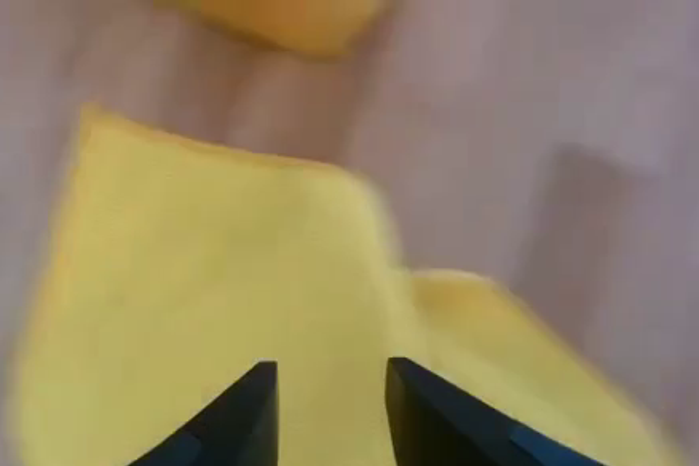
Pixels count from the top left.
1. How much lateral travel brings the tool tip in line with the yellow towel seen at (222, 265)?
3.5 cm left.
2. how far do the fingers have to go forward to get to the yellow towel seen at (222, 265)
Approximately 10.4 cm.
